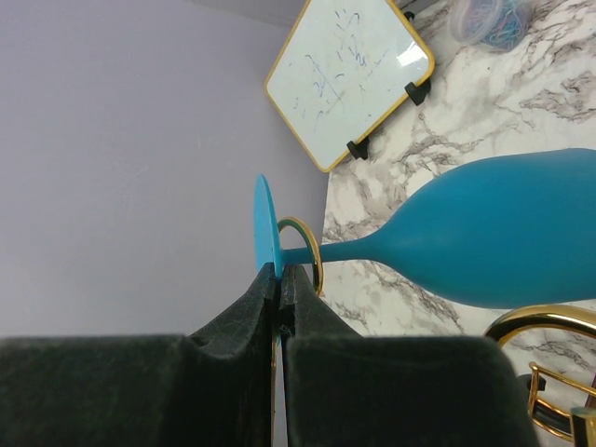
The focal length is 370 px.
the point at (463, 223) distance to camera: 159 mm.
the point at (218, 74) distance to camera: 676 mm.
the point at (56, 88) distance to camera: 577 mm.
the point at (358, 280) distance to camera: 623 mm.
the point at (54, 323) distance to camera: 607 mm.
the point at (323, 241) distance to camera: 748 mm.
